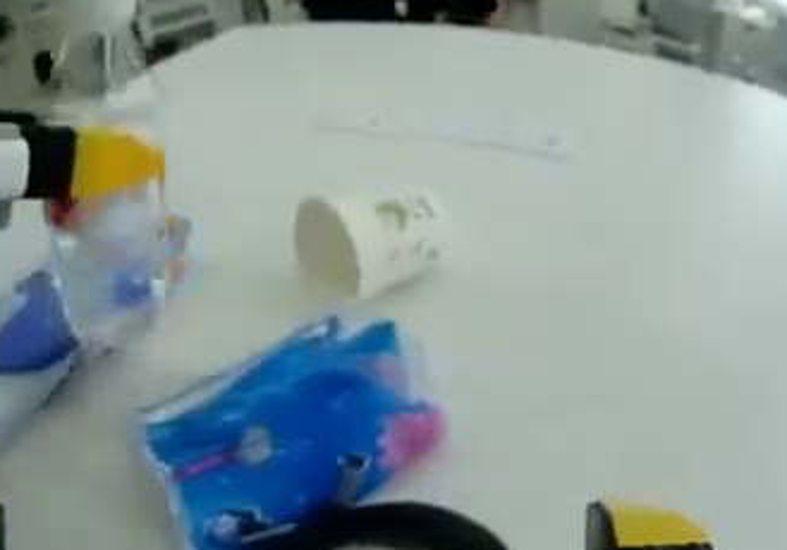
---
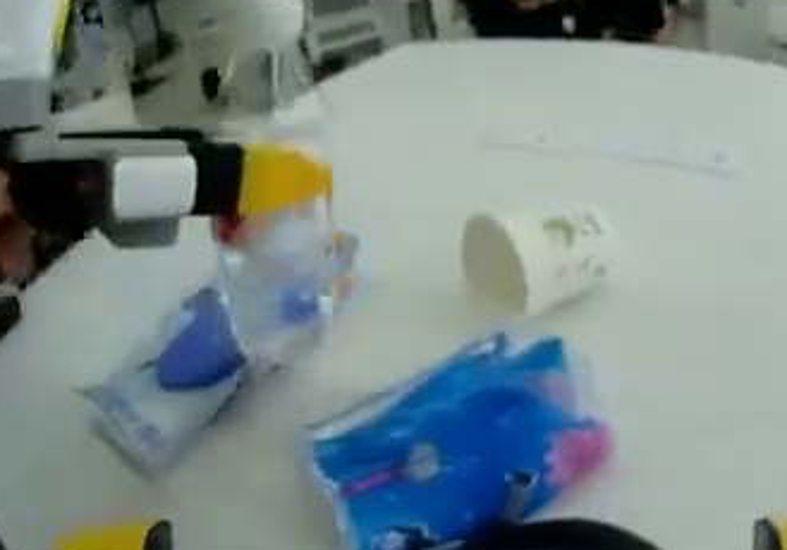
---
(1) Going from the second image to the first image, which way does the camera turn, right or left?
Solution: right
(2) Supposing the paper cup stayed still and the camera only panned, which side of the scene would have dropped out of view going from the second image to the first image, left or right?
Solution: left
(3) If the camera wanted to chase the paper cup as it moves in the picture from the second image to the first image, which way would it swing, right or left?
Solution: left
